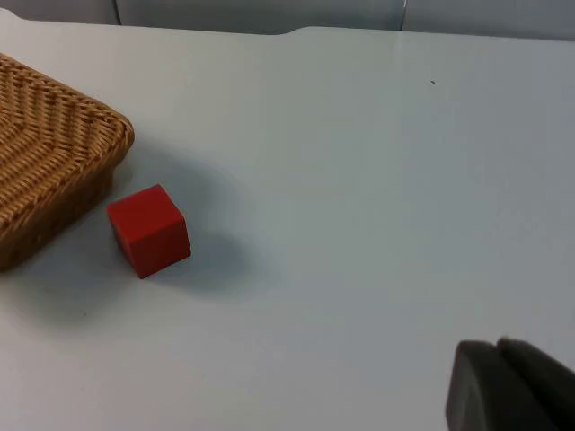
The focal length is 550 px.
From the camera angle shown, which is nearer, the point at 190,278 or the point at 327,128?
the point at 190,278

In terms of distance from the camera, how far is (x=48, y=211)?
1.485 feet

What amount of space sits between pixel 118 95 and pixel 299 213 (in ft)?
0.914

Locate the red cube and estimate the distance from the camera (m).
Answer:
(149, 229), 0.439 m

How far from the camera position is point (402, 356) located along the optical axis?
0.424 meters

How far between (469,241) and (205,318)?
9.74 inches

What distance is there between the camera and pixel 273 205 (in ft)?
1.737

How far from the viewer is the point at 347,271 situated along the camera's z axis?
47.8 centimetres

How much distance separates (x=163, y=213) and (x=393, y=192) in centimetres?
22.7

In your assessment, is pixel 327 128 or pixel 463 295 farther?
pixel 327 128

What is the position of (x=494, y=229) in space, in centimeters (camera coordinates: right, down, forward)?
(19.3, -0.2, 51.1)

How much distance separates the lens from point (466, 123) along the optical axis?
61.5 centimetres

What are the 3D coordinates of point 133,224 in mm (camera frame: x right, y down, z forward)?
(-123, -6, 443)

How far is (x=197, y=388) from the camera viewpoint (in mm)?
405

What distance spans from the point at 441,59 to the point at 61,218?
49.3 centimetres

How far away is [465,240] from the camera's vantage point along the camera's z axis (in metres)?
0.502

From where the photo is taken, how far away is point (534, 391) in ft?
0.327

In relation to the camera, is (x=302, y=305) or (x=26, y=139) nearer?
(x=302, y=305)
